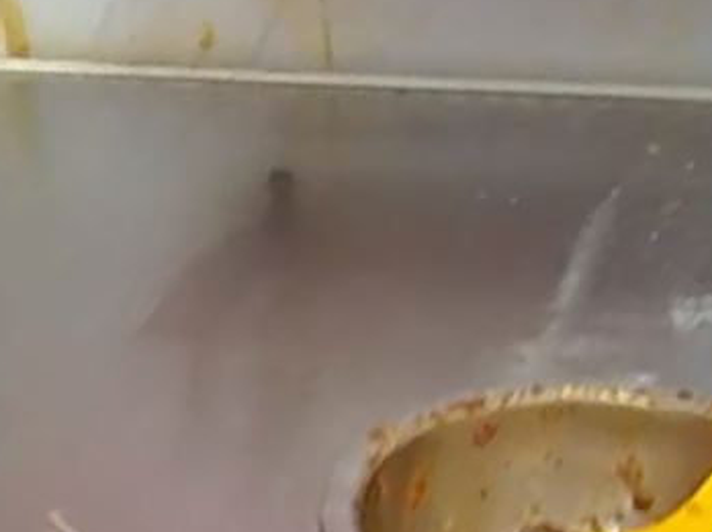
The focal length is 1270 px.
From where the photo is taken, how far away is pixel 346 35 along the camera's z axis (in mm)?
1202

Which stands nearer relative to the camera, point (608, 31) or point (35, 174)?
point (608, 31)

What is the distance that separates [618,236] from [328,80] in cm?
42.7

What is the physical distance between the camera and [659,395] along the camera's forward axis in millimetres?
498

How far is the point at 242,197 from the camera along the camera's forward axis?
1203 mm

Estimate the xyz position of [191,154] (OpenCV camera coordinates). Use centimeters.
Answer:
(-15.7, -10.6, 122.4)

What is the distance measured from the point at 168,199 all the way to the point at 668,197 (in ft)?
1.82

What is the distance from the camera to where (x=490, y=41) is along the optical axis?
3.657ft

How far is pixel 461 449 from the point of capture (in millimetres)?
497

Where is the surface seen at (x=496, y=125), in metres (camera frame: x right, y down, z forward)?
(0.114, -0.113, 1.039)

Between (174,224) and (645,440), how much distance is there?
0.81m

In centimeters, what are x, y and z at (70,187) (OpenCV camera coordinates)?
(-28.6, -7.8, 128.5)

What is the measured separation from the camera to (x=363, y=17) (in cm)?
117.7

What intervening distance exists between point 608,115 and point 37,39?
56.2 centimetres

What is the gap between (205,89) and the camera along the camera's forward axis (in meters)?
1.19

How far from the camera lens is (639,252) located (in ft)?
2.51

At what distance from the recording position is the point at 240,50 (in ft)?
3.83

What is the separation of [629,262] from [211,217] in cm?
56.3

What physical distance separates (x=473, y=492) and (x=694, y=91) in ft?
1.97
